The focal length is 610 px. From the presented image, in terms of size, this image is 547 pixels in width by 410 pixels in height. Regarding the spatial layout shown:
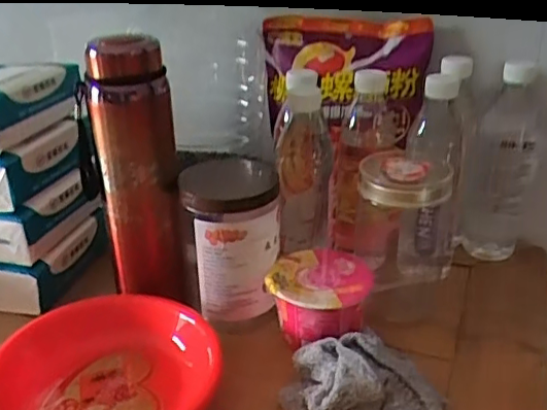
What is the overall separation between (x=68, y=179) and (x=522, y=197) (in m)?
0.507

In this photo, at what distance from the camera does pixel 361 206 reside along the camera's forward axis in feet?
2.189

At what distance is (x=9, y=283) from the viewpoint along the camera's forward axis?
623mm

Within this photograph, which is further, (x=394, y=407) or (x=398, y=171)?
(x=398, y=171)

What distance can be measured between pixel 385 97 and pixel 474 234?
0.192 metres

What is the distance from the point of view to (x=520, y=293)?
0.780m

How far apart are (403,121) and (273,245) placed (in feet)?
0.744

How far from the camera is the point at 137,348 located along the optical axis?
1.831 feet

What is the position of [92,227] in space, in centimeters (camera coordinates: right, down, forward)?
(-21.2, 2.6, 70.9)

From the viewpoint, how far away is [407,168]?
58.2cm

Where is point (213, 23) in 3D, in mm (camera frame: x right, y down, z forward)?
(-71, -216, 727)

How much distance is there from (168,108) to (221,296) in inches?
7.28

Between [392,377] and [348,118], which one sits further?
[348,118]

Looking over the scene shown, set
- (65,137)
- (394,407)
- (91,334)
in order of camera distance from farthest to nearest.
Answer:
(65,137)
(91,334)
(394,407)

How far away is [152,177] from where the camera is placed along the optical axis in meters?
0.560

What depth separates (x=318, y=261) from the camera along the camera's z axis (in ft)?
1.964

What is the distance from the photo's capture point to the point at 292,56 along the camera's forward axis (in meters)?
0.710

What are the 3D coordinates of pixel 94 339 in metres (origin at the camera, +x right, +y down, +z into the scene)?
(-0.163, 0.122, 0.552)

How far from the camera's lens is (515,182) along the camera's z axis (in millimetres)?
713

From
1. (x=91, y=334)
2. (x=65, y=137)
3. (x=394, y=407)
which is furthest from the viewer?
(x=65, y=137)

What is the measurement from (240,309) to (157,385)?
0.116 meters

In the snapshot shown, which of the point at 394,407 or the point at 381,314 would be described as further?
the point at 381,314

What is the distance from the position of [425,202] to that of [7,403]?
39.0cm
